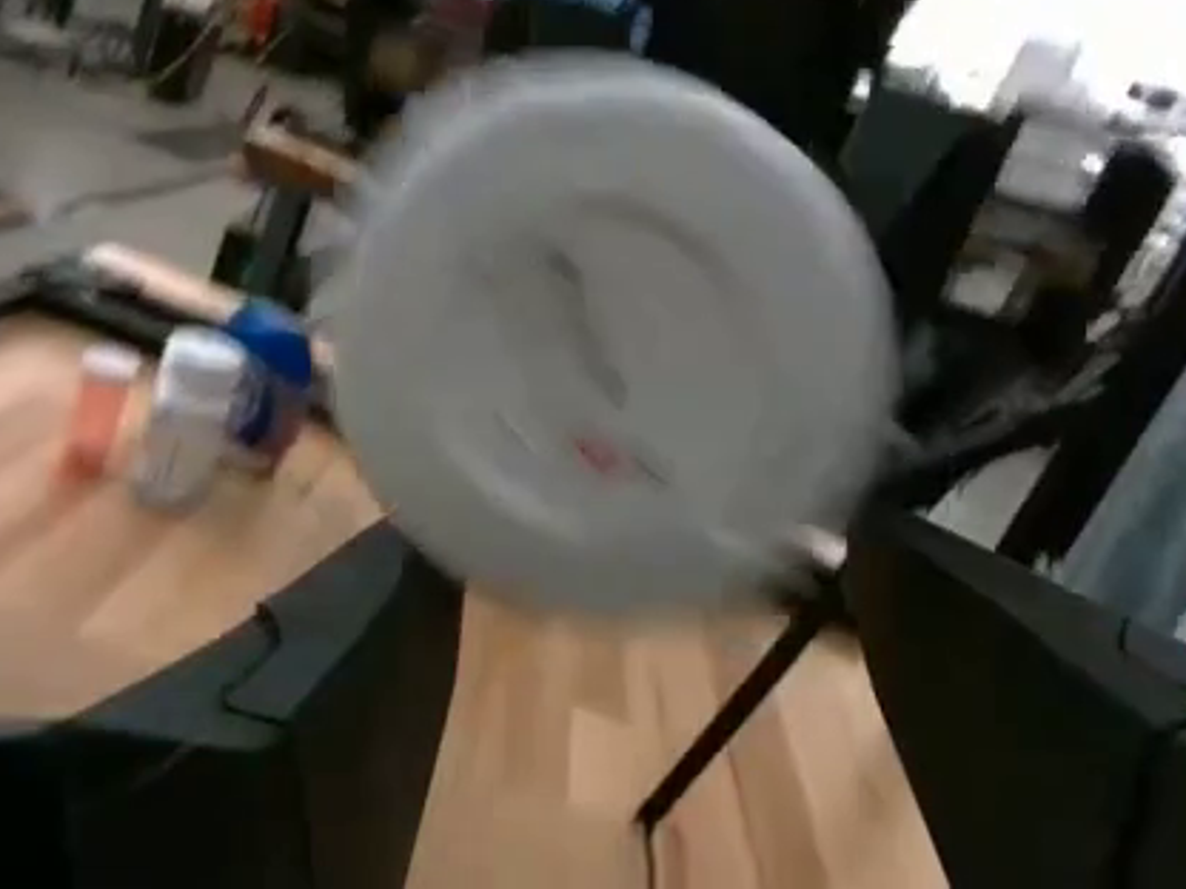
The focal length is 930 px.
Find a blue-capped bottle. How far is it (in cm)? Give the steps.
Pixel: (272, 408)
Edges: (268, 305), (272, 471)
Apparent size = √((272 - 268)² + (471 - 305)²) = 166 px
Physical size ≈ 9.8 cm
Depth = focal length × physical size / apparent size = 930 × 9.8 / 166 = 54.9 cm
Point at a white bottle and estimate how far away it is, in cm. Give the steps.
Pixel: (200, 363)
Edges: (149, 410), (226, 428)
Apparent size = √((226 - 149)² + (428 - 410)²) = 79 px
Physical size ≈ 3.8 cm
Depth = focal length × physical size / apparent size = 930 × 3.8 / 79 = 44.7 cm
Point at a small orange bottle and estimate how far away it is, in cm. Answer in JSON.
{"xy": [112, 380], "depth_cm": 50.1}
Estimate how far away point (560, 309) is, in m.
0.080
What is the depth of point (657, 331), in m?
0.080
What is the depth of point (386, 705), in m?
0.076
